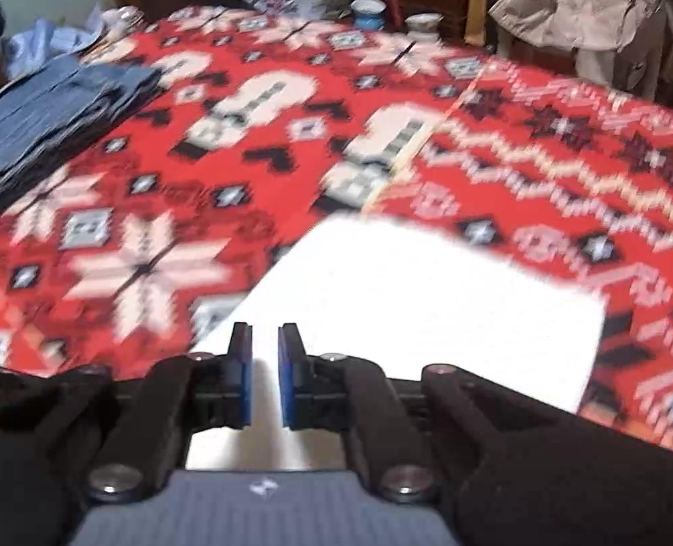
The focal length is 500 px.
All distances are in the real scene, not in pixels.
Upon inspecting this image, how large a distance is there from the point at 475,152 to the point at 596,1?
649 mm

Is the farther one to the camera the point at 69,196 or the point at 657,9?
the point at 657,9

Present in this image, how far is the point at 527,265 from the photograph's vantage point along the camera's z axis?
260 millimetres

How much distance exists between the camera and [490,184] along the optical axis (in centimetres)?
30.7

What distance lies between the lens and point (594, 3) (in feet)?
2.300

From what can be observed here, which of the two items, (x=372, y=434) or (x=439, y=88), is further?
(x=439, y=88)

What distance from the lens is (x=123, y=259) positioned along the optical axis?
0.275 meters

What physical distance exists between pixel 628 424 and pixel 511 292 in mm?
90

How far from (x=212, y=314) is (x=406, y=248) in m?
0.106

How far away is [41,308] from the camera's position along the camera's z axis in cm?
25.1

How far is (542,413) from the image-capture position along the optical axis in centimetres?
7.4

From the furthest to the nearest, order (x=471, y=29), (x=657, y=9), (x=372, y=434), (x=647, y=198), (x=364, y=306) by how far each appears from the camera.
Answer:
1. (x=471, y=29)
2. (x=657, y=9)
3. (x=647, y=198)
4. (x=364, y=306)
5. (x=372, y=434)

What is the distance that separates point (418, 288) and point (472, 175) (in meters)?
0.151

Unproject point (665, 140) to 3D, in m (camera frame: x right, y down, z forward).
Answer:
(0.274, -0.095, 0.332)

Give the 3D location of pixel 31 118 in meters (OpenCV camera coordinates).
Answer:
(-0.254, -0.126, 0.345)

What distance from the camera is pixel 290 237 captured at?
0.929 ft

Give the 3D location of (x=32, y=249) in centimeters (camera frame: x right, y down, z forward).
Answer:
(-19.8, -1.1, 28.3)

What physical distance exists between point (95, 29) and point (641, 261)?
5.261ft

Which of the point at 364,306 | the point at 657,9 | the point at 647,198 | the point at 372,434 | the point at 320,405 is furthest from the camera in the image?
the point at 657,9

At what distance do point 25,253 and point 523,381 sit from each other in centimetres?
29.7

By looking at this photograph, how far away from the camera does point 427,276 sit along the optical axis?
19.6 cm

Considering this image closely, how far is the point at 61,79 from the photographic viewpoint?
39.1 centimetres

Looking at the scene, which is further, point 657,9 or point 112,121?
point 657,9
